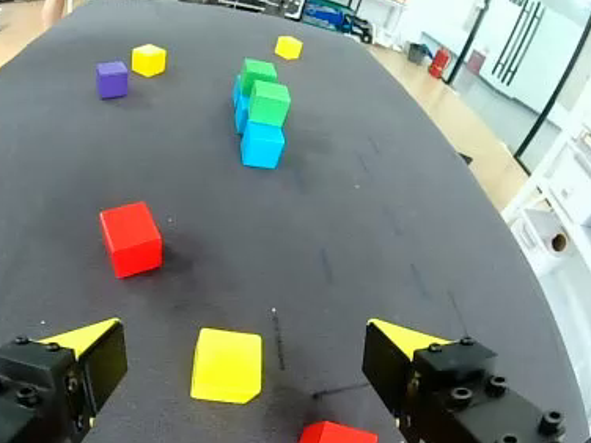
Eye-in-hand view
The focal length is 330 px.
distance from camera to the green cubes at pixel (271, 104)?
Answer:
Roughly 26.4 cm
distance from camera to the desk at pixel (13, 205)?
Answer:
Roughly 17.7 cm
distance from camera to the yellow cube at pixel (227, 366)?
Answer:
Roughly 13.9 cm
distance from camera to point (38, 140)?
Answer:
Roughly 22.3 cm
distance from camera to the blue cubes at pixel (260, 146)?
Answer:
Roughly 27.4 cm
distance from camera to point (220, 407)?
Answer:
Roughly 15.1 cm
